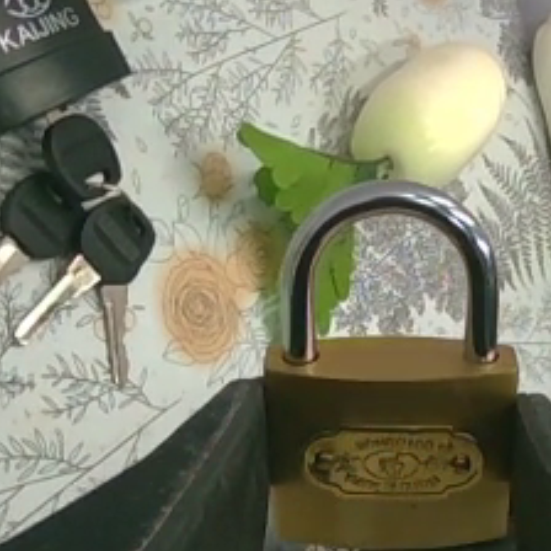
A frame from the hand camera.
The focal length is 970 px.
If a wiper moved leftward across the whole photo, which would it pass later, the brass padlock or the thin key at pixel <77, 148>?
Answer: The thin key.
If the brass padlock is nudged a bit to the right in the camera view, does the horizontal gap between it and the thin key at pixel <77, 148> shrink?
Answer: No.
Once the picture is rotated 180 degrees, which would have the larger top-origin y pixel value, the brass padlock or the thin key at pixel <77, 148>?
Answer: The thin key.
